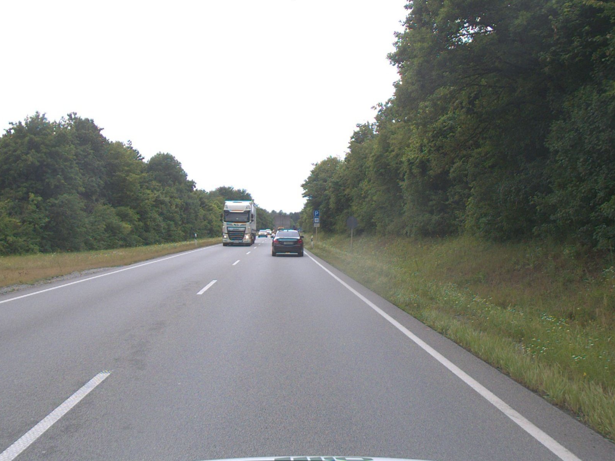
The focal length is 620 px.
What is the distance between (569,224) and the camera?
16.6 m

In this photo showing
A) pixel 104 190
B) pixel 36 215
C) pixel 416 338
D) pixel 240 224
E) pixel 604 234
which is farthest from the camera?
pixel 104 190

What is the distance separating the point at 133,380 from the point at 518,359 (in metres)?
4.11

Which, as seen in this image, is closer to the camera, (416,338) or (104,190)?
(416,338)

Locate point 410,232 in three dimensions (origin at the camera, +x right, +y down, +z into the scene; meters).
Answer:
(6.01, 0.13, 36.55)

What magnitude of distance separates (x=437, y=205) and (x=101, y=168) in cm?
4764

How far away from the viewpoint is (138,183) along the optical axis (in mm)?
70536

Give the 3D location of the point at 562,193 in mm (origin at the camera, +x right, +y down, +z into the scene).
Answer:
(5880, -805, 14478)

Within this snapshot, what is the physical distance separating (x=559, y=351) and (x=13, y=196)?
4826 cm

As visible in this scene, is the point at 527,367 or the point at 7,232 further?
the point at 7,232

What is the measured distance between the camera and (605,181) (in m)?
12.8

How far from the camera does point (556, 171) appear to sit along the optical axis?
16136 mm

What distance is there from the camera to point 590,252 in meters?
14.9

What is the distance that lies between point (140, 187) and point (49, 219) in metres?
29.1

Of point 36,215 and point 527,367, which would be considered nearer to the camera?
point 527,367

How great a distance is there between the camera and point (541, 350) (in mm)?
7354

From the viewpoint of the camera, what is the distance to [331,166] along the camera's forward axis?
7952 cm

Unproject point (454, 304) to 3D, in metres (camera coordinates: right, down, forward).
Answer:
(3.06, 1.48, 13.04)

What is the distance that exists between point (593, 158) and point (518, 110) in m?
9.74

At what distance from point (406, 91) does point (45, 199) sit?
40.2m

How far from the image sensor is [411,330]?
31.3 feet

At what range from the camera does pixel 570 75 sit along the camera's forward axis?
48.7ft

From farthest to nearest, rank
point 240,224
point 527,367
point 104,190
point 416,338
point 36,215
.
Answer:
point 104,190, point 240,224, point 36,215, point 416,338, point 527,367
